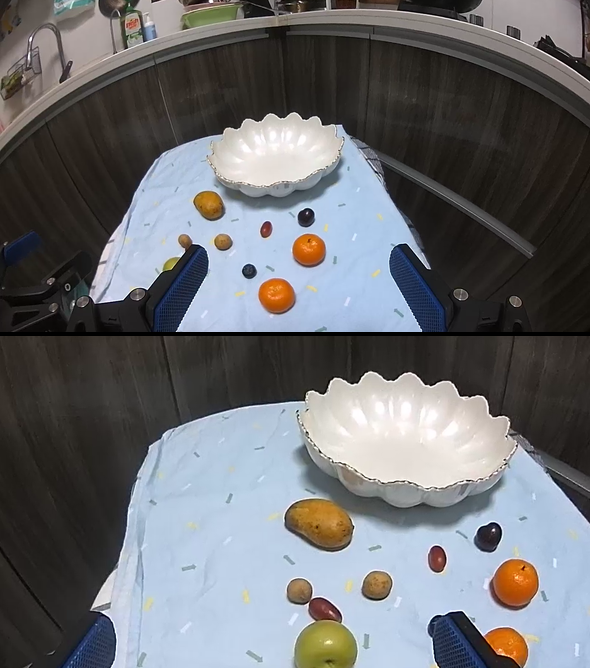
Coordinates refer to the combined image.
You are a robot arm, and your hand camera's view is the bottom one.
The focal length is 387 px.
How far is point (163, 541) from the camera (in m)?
0.411
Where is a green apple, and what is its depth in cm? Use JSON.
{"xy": [325, 651], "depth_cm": 25.9}
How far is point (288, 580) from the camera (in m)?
0.364
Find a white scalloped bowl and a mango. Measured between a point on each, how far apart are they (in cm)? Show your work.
White scalloped bowl: at (408, 447), depth ≈ 51.1 cm
Mango: at (318, 523), depth ≈ 38.0 cm
Gap across the image ≈ 17.3 cm
Depth gap = 51.1 − 38.0 = 13.1 cm
Straight-line distance = √(gap across the image² + depth gap²) = √(17.3² + 13.1²) = 21.7 cm
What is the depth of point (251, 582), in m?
0.364
